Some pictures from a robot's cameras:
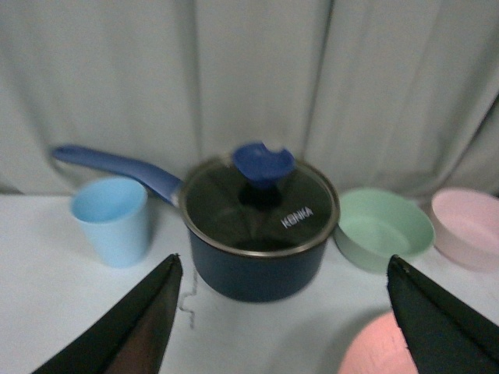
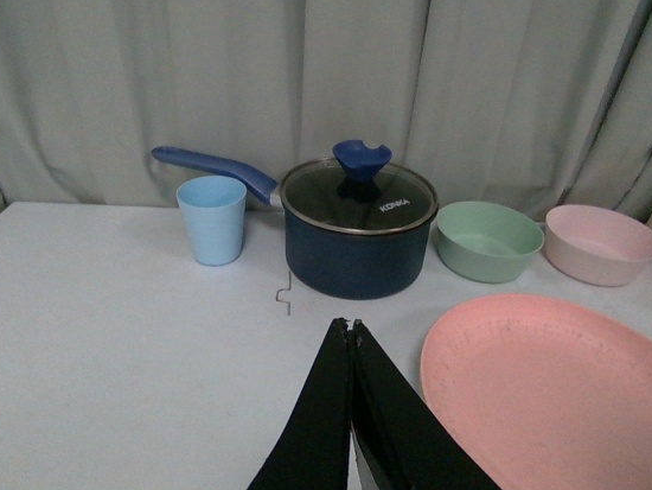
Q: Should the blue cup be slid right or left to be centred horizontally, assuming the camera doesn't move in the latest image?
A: right
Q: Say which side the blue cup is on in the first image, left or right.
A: left
